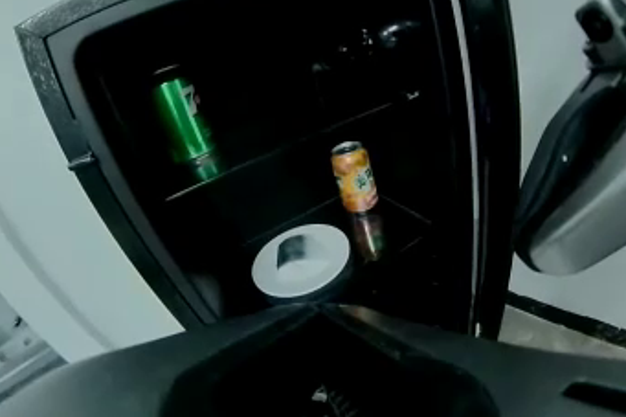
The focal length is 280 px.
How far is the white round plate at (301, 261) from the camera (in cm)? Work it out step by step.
True size ≈ 14.6 cm
Edge pixels: (252, 269), (349, 255)
Size in the image = √((349 - 252)² + (269 - 255)²) = 98 px
Distance from the camera = focal length · true size / size in the image = 280 · 14.6 / 98 = 41.7 cm
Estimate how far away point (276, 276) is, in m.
0.376
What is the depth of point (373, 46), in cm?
28.9
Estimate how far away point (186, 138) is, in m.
0.308
